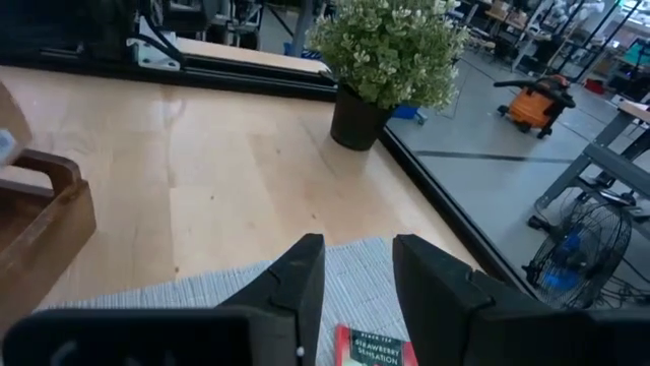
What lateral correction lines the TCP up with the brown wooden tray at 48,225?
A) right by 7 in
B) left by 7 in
B)
